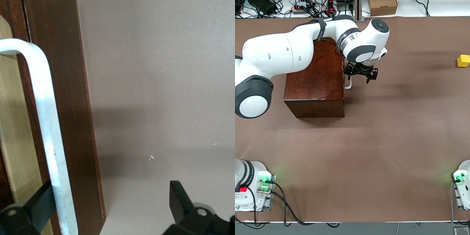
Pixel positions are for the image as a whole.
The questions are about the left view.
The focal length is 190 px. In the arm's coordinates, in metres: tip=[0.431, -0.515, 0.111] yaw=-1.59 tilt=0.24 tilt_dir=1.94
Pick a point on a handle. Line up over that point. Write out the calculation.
Handle: at (46, 127)
Spot straight below the gripper: (137, 147)
Gap right in the image ≈ -0.034 m
Gap up in the image ≈ 0.063 m
Image right, in the arm's axes = (cos(yaw), sin(yaw)) = (cos(-1.59), sin(-1.59)) = (-0.019, -1.000)
Image up, in the arm's axes = (-sin(yaw), cos(yaw)) = (1.000, -0.019)
Move = gap right · image right + gap up · image up = -0.034 · (-0.019, -1.000) + 0.063 · (1.000, -0.019) = (0.064, 0.033) m
New position = tip + move = (0.431, -0.515) + (0.064, 0.033) = (0.495, -0.482) m
Distance to move = √(0.064² + 0.033²) = 0.072 m
Lined up to begin with (within 0.02 m)? 0.072 ≥ 0.02, so no
